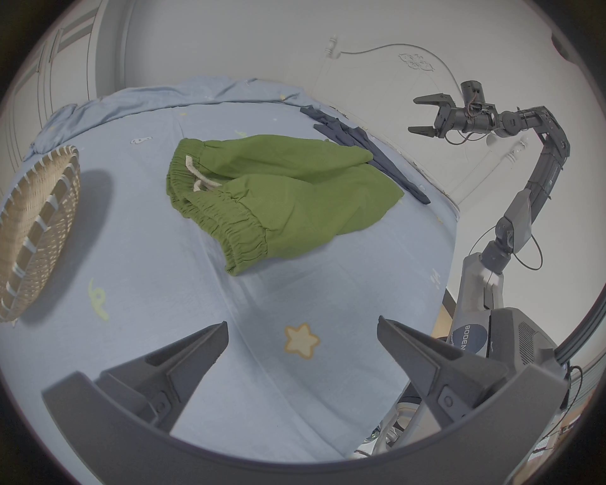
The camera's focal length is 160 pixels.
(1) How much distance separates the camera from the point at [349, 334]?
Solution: ~0.163 m
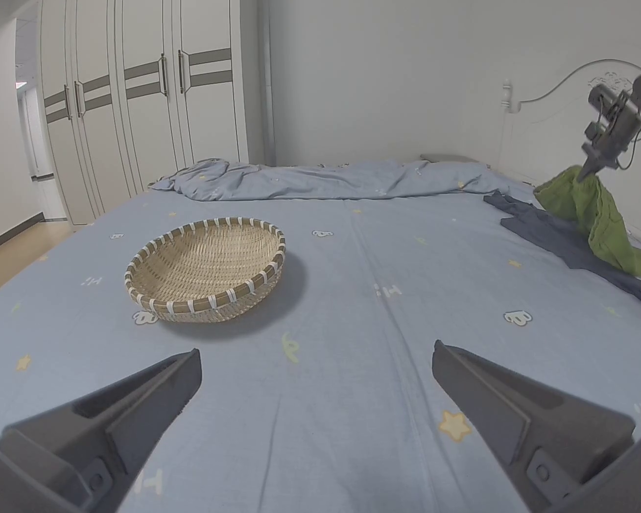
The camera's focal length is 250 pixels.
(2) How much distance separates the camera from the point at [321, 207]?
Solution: ~0.786 m
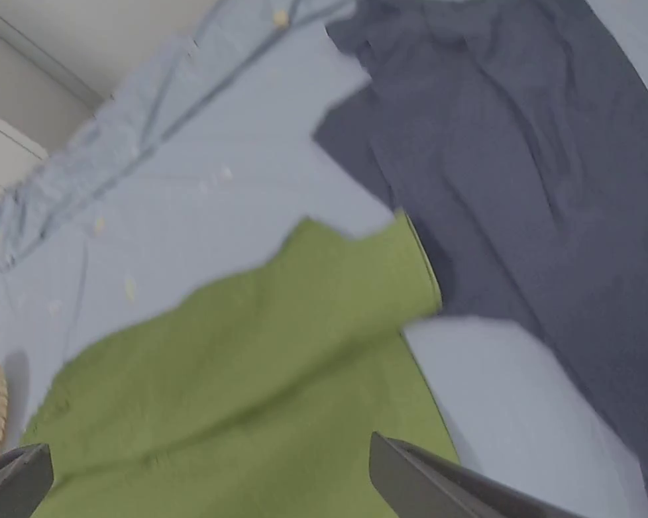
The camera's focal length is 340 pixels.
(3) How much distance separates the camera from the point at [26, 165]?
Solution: ~1.018 m
